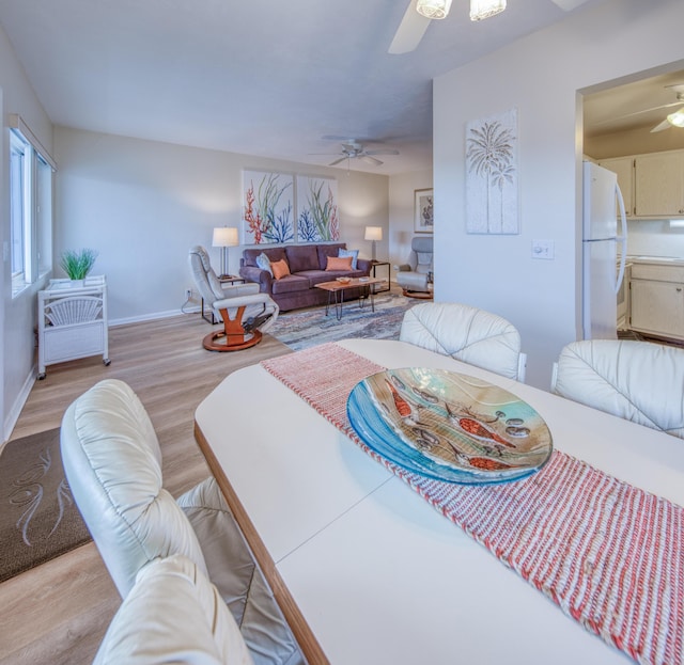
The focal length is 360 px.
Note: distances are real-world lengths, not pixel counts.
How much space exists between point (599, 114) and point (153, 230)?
5.53 metres

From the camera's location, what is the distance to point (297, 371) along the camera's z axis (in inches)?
56.6

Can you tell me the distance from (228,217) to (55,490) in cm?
490

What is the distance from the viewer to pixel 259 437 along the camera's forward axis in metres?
1.01

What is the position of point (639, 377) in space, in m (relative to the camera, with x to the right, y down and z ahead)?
(0.89, 0.13, 1.08)

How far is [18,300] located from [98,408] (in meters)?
2.90

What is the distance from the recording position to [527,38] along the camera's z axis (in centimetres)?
237

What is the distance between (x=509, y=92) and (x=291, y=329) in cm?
330

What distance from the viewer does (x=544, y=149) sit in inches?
92.7

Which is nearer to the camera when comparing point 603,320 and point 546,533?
point 546,533

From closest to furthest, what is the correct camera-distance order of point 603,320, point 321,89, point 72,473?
1. point 72,473
2. point 603,320
3. point 321,89

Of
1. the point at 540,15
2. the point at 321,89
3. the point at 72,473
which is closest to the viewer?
the point at 72,473

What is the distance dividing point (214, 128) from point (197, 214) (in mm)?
1470

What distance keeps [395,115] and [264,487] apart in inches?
172

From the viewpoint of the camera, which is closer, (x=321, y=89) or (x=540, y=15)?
(x=540, y=15)

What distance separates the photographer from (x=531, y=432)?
0.89 m

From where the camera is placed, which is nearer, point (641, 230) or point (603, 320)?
point (603, 320)

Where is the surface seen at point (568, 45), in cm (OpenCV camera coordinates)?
(138, -175, 220)

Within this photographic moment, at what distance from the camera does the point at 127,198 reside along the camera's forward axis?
4930 mm

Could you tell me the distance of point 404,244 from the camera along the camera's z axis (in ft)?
27.4

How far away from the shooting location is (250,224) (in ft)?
20.1

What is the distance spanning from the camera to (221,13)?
2.17 metres

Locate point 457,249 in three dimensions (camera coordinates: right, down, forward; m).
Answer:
(0.95, -0.68, 2.96)
